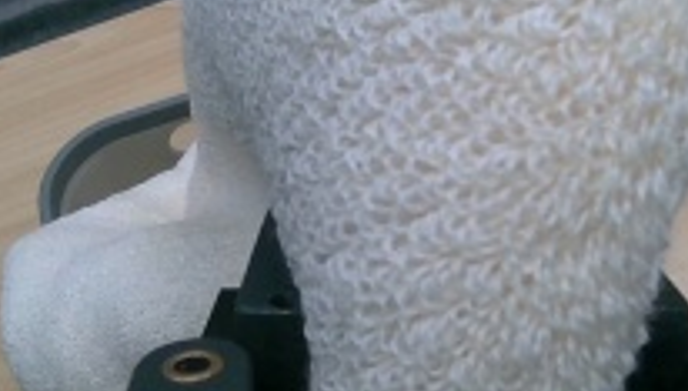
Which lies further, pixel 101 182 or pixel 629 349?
pixel 101 182

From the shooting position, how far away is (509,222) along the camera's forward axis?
70mm

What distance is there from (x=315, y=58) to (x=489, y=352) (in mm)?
35

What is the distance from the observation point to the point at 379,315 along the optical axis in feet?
0.239

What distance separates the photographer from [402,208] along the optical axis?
7.2 centimetres

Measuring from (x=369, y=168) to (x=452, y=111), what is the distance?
0.010 m

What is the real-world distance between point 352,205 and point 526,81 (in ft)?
0.069

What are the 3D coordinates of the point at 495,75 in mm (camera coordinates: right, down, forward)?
(15, -12, 70)

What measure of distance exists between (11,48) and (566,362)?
1.484 m

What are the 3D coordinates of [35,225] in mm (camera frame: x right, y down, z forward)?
(-171, 17, 404)

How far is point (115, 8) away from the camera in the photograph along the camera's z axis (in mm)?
1424

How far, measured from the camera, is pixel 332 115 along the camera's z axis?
0.249 ft

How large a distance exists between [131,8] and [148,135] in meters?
1.196

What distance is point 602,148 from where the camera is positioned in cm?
7.0

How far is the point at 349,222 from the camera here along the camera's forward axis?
7.4 centimetres

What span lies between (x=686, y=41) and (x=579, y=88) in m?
0.011

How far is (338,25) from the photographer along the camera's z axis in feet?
0.247

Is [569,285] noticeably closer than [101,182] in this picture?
Yes

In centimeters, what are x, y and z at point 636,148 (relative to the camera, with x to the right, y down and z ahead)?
(2.9, -0.5, 7.0)

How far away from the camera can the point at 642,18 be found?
0.227 feet
